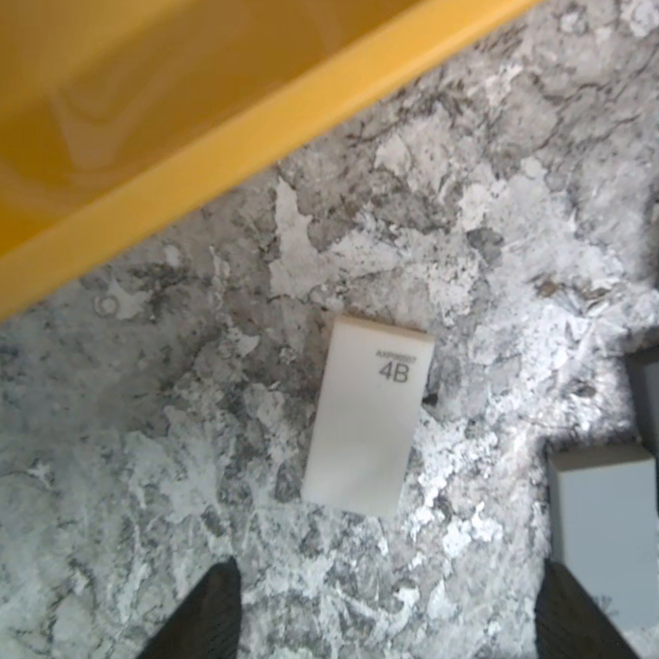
**Question:** How much is the width of the white eraser? Measure in cm.
**Answer:** About 2.4 centimeters.

**Question:** how big is the white eraser lengthwise
Measure in cm.
**Answer:** About 4.5 centimeters.

